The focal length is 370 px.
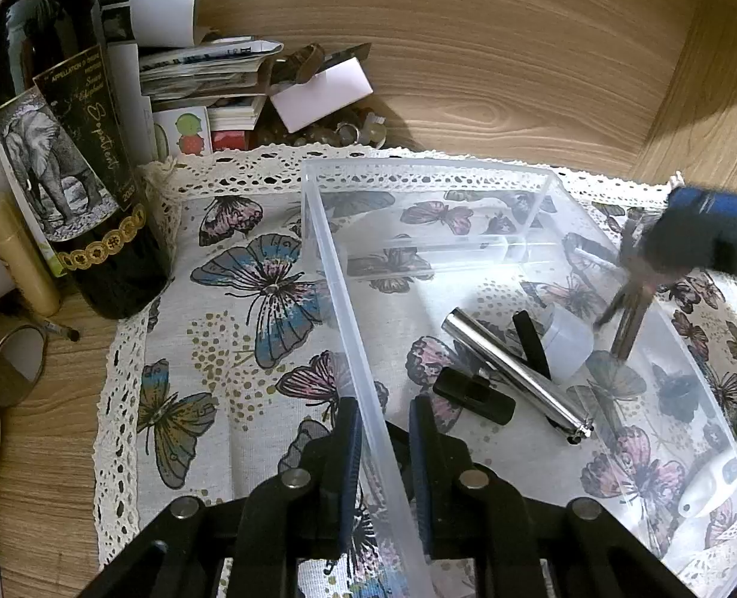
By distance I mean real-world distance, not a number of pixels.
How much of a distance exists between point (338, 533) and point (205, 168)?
23.5cm

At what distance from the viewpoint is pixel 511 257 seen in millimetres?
255

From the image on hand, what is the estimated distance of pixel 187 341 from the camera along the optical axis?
0.19m

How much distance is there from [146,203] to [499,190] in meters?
0.22

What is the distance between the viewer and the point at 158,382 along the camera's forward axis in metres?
0.17

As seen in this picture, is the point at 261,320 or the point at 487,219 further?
the point at 487,219

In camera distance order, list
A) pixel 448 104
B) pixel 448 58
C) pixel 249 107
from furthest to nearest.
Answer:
pixel 448 104 → pixel 448 58 → pixel 249 107

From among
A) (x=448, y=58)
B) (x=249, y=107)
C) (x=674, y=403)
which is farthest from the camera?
(x=448, y=58)

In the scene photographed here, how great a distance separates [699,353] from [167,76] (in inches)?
17.52

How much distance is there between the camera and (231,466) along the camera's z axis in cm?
14.7

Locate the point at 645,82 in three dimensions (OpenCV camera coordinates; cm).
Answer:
(36.0, -29.6, 31.8)

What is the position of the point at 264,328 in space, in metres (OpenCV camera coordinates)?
(-0.058, 0.016, 0.199)

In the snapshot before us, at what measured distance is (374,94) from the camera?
0.32 meters

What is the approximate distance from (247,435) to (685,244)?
18.8 centimetres

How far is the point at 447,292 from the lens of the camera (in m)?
0.23

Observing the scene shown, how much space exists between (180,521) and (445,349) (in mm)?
165

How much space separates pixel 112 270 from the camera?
0.579 ft

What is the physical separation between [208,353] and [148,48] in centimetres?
20.4

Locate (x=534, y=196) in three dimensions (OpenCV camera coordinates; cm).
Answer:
(10.9, -7.0, 22.0)

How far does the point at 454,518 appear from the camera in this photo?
6.6 cm

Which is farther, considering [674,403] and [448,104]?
[448,104]

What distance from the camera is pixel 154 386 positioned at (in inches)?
6.66

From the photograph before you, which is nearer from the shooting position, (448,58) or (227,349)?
(227,349)
